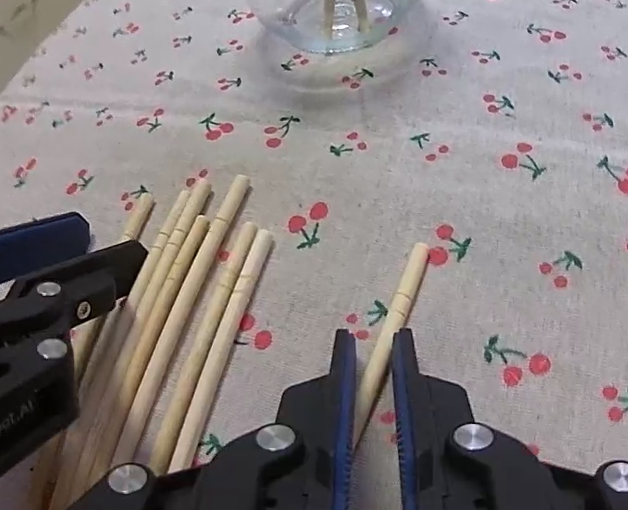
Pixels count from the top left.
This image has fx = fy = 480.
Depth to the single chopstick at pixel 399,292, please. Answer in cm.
14.2 cm.

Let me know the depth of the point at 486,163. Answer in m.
0.158 m.

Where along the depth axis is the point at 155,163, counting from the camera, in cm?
19.4 cm.

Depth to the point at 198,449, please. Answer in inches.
5.2 in.

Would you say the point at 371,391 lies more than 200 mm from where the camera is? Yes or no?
No.

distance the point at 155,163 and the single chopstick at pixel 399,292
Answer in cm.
11.8 cm.

